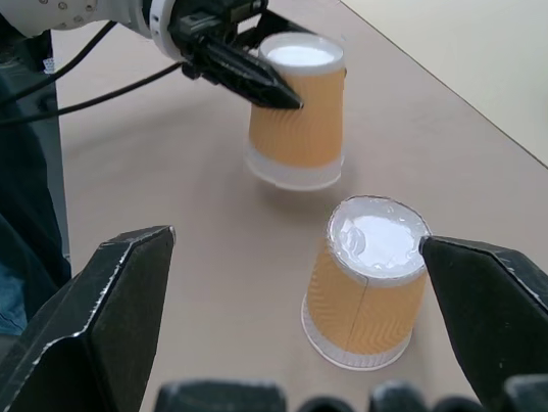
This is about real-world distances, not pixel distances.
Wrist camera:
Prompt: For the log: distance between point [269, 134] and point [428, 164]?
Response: About 15.9 centimeters.

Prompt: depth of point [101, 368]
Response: About 5.9 centimeters.

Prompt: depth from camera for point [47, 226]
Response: About 84.6 centimeters.

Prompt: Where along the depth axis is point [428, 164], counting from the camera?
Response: About 35.8 centimeters.

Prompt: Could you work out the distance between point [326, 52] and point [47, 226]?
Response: About 78.6 centimeters.

